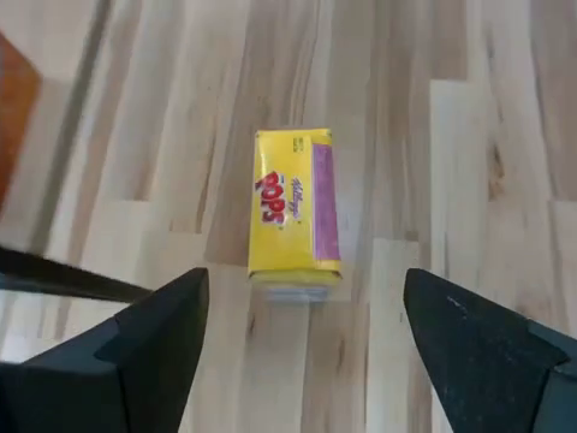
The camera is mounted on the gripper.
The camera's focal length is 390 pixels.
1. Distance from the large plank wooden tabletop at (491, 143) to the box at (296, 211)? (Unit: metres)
roughly 0.228 metres
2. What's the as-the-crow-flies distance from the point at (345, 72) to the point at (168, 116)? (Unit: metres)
roughly 0.159 metres
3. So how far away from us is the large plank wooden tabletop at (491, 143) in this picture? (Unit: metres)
roughly 0.324 metres
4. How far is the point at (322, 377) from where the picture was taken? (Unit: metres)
roughly 0.273 metres
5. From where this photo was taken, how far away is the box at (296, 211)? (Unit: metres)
roughly 0.174 metres
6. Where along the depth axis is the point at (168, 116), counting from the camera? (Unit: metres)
roughly 0.334 metres
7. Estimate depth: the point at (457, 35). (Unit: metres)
roughly 0.355 metres
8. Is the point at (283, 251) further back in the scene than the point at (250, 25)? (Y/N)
N
